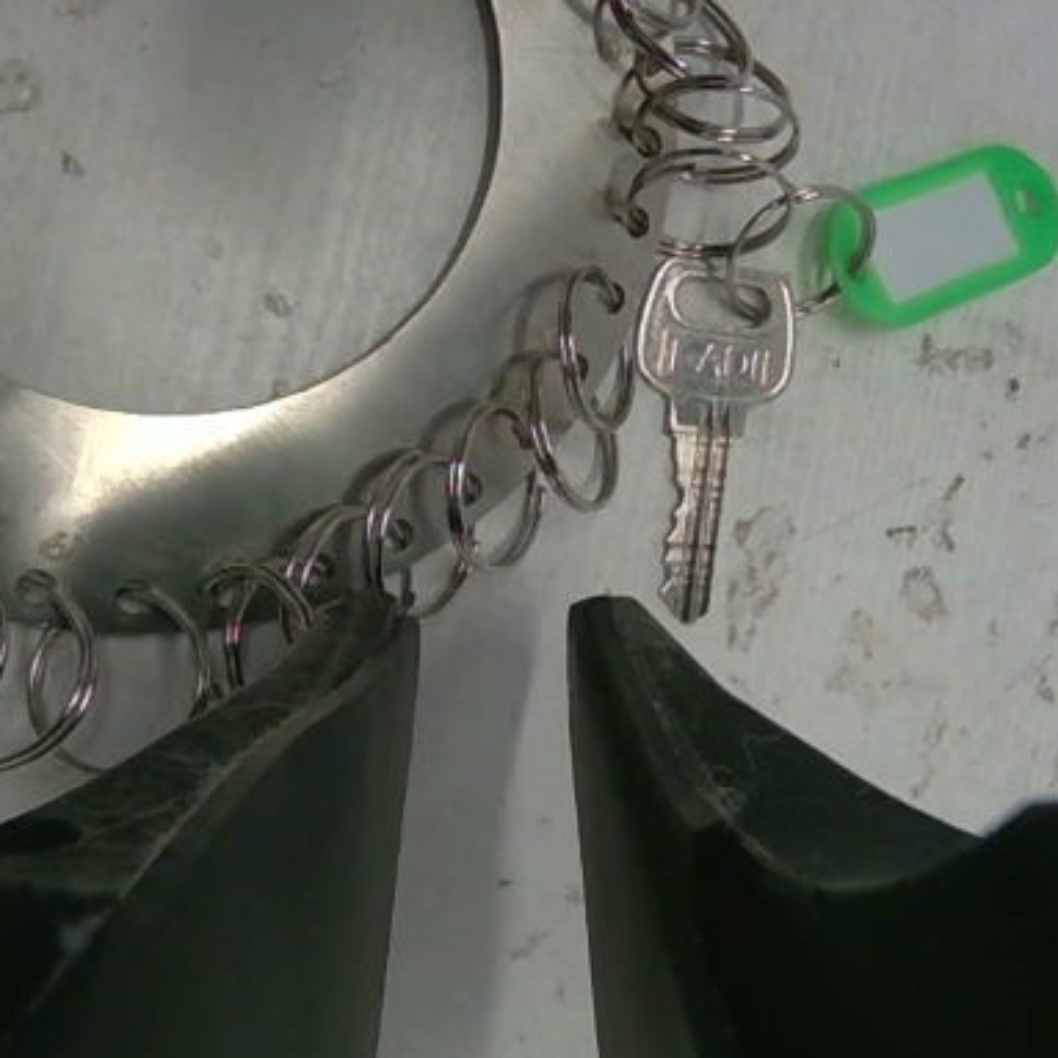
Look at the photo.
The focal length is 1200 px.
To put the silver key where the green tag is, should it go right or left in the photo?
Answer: right
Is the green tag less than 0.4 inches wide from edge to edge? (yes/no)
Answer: No.
